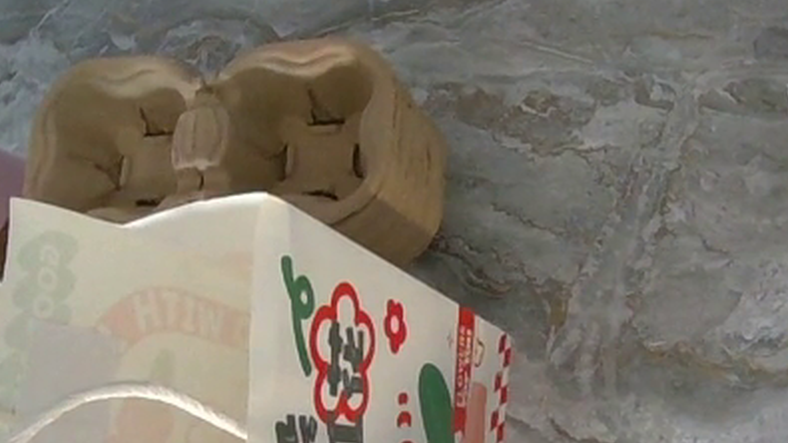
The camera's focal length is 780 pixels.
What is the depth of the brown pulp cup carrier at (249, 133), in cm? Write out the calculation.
Actual size ≈ 23.2 cm
Opposite edges: (44, 103), (444, 163)
Apparent size = sqrt((444 - 44)^2 + (163 - 103)^2) = 404 px
Distance = focal length * actual size / apparent size = 780 * 23.2 / 404 = 44.8 cm
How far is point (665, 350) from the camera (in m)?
0.455
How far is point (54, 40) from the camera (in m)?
0.687
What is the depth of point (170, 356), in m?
0.283
